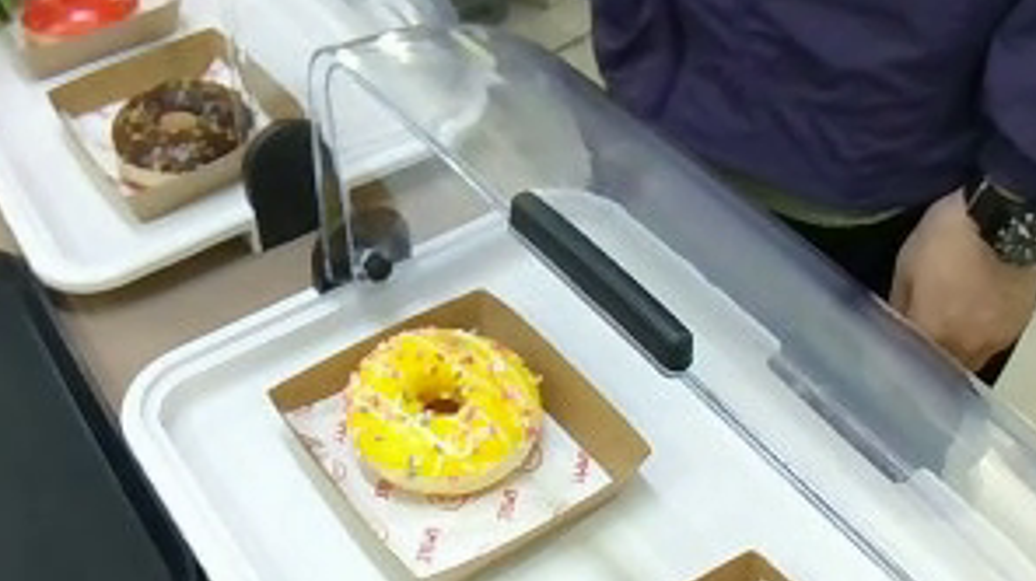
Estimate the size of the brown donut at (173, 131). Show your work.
Real span ≈ 8.7 cm
Edges: (118, 147), (247, 104)
Span in the image = √((247 - 118)² + (147 - 104)²) = 136 px
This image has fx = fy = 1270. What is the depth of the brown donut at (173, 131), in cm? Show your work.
Distance from the camera = focal length × real span / span in the image = 1270 × 8.7 / 136 = 81.2 cm
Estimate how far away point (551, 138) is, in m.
0.63
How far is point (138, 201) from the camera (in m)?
0.75
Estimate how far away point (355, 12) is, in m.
0.64
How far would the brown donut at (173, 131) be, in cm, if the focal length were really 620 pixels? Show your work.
Distance from the camera = focal length × real span / span in the image = 620 × 8.7 / 136 = 39.7 cm
